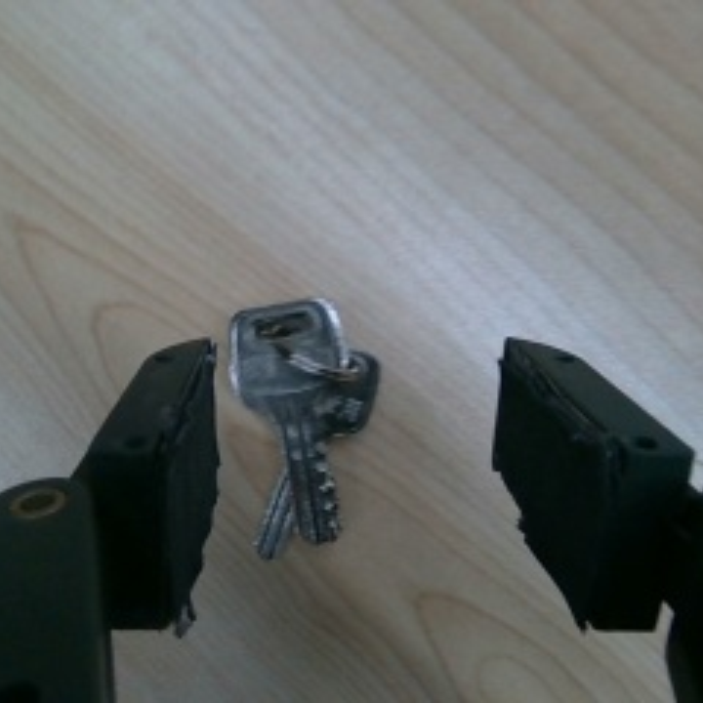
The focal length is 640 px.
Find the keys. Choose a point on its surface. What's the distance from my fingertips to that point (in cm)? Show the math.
Where the fingertips would meet: at (353, 400), depth ≈ 11.2 cm
Keys: at (300, 426), depth ≈ 13.8 cm
Ahead = object depth − fingertip depth = 13.8 − 11.2 = 2.6 cm
Right of the fingertips ≈ -0.9 cm
Down from the fingertips ≈ 0.8 cm
Straight-line distance = √(ahead² + right² + down²) = √(2.6² + (-0.9)² + 0.8²) = 2.9 cm
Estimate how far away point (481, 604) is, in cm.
14.2
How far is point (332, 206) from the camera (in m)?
0.150
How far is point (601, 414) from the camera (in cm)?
7.8
